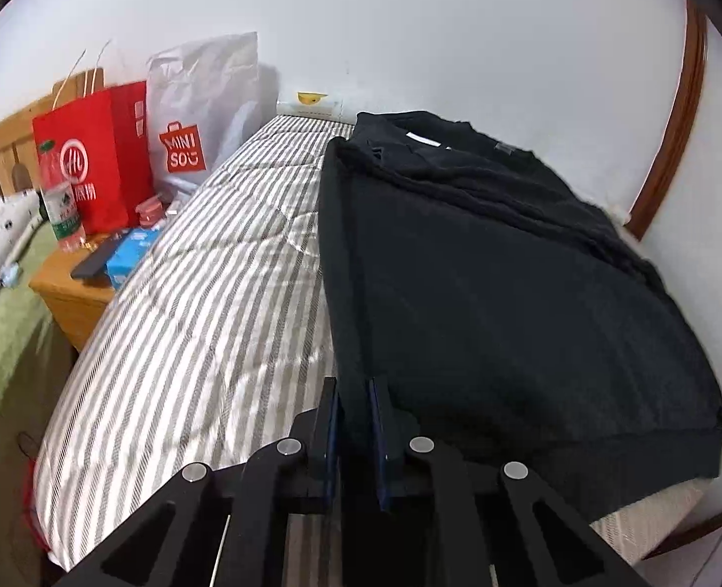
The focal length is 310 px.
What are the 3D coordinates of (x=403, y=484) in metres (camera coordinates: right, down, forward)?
(0.011, 0.048, 0.066)

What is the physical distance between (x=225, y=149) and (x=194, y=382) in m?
0.485

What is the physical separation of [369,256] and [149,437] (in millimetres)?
163

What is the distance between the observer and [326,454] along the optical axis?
72 millimetres

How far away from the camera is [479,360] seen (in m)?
0.149

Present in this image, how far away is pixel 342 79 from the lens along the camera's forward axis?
1.618ft

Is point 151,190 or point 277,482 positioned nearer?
point 277,482

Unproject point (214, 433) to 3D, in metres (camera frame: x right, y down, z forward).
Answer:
(-0.063, 0.059, 0.111)

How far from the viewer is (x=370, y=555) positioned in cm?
8.3

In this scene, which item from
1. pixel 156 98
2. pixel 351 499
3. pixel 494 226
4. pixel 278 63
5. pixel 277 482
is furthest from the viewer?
pixel 278 63

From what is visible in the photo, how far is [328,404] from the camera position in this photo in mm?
96

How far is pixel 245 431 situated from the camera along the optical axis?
11.5cm

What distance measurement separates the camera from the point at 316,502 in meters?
0.061

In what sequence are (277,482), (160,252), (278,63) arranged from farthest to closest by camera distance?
(278,63) > (160,252) > (277,482)

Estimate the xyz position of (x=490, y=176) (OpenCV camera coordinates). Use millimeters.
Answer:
(170, -154, 357)

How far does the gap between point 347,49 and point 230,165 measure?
37.7cm

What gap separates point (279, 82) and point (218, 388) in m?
0.596

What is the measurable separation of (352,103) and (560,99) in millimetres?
474

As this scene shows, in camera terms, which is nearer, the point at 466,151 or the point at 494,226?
the point at 494,226

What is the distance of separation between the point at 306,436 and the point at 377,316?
0.292ft

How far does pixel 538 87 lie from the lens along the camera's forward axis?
47.2 cm

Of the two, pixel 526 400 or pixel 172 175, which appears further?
pixel 172 175

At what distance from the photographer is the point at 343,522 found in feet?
0.294
